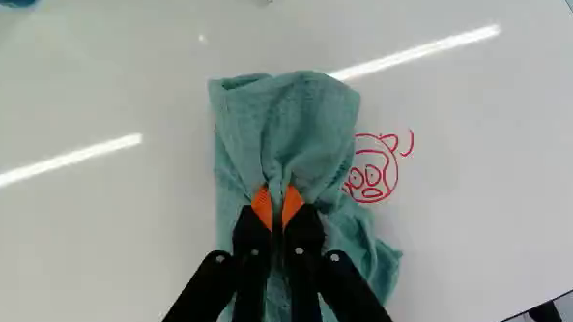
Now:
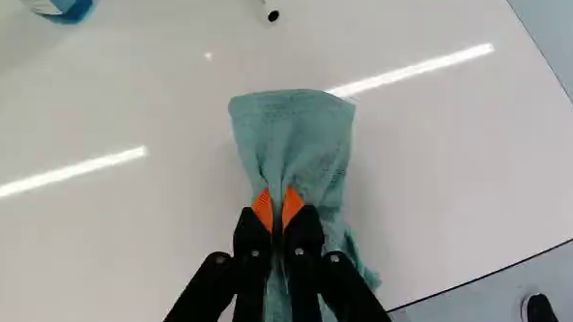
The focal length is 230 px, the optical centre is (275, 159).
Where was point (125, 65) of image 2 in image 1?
[86, 56]
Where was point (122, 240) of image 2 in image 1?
[89, 272]
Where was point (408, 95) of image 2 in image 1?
[433, 91]
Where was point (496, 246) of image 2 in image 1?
[532, 274]
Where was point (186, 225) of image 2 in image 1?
[164, 254]
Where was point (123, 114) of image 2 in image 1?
[85, 117]
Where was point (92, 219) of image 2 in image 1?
[54, 247]
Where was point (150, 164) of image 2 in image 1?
[119, 180]
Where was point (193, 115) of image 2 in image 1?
[171, 118]
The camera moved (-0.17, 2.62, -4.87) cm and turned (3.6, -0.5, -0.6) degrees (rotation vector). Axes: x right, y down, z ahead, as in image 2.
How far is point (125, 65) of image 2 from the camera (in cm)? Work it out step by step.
Same point in image 1: (86, 56)
Lens distortion: small
With the camera's turn undone = (86, 56) rotated by (-3.6, 0.5, 0.6) degrees = (95, 72)
Disparity in x = 95 − 125 = -30 px
Pixels from centre = 95 − 275 = -180 px
Depth = (focal length × move right − pixels from centre × move ahead) / disparity = (230 × (-0.17) − (-180) × (-4.87)) / (-30) = (-39.1 − 876.6) / (-30) = -915.7 / (-30) = 30.5 cm
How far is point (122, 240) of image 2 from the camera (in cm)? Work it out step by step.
Same point in image 1: (89, 272)
Lens distortion: small
With the camera's turn undone = (89, 272) rotated by (-3.6, 0.5, 0.6) degrees = (85, 288)
Disparity in y = 288 − 240 = 48 px
Pixels from centre = 288 − 159 = 129 px
Depth = (focal length × move down − pixels from centre × move ahead) / disparity = (230 × 2.62 − 129 × (-4.87)) / 48 = (602.6 − (-628.23)) / 48 = 1230.83 / 48 = 25.6 cm
